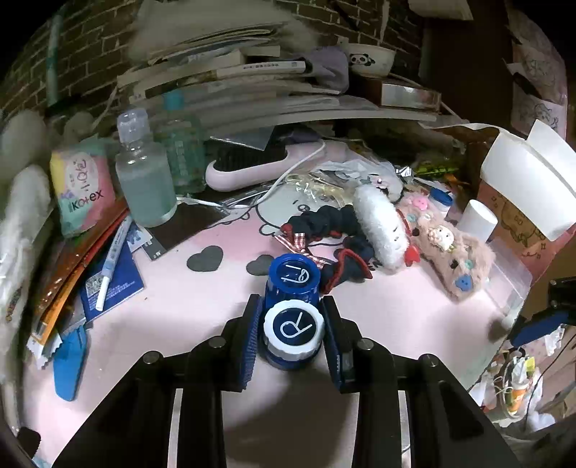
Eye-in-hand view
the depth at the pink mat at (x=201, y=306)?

0.132 m

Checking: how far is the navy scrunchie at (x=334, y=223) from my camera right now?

0.177 m

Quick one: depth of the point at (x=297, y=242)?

0.160 m

